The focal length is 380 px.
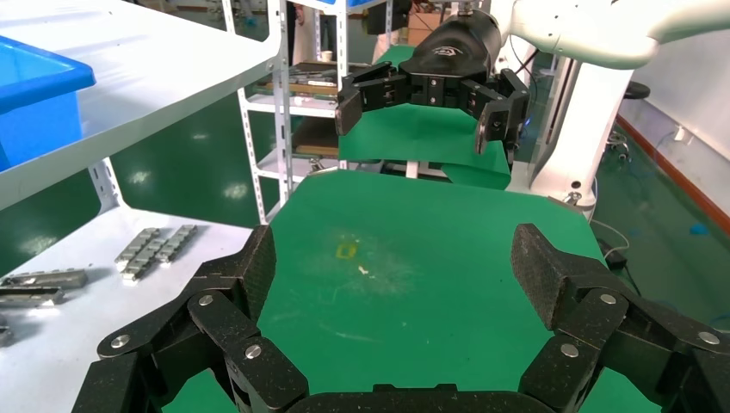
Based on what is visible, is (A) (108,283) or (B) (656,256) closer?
(A) (108,283)

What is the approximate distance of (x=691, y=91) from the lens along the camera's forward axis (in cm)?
295.2

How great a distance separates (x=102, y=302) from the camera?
2.178 feet

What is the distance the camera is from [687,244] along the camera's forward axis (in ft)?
7.490

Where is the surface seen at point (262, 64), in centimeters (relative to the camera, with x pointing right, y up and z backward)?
(-16.6, 23.4, -59.5)

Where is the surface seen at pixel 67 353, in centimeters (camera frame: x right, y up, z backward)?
(-46.4, -22.1, -57.7)

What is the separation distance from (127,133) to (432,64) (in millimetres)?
293

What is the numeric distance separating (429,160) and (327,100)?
582 millimetres

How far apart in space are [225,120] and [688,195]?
3848mm

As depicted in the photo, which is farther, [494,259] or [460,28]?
[494,259]

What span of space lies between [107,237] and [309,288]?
549 millimetres

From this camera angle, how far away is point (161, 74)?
50.6cm

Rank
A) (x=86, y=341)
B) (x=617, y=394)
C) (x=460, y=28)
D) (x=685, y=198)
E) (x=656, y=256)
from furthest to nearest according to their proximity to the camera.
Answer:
(x=685, y=198) → (x=656, y=256) → (x=86, y=341) → (x=617, y=394) → (x=460, y=28)

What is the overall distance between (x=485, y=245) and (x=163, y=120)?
536 millimetres

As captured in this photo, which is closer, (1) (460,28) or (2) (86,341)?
(1) (460,28)

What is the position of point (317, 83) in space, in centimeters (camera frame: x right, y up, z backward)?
(-23.0, 60.4, -176.1)

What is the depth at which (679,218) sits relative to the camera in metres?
2.527

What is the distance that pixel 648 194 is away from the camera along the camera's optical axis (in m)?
2.795

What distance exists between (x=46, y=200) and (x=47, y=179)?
8.677 ft

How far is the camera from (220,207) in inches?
90.20

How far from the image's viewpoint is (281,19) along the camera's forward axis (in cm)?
65.6

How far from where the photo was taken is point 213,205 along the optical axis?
7.580 ft

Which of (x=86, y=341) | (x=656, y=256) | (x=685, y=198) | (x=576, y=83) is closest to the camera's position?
(x=86, y=341)
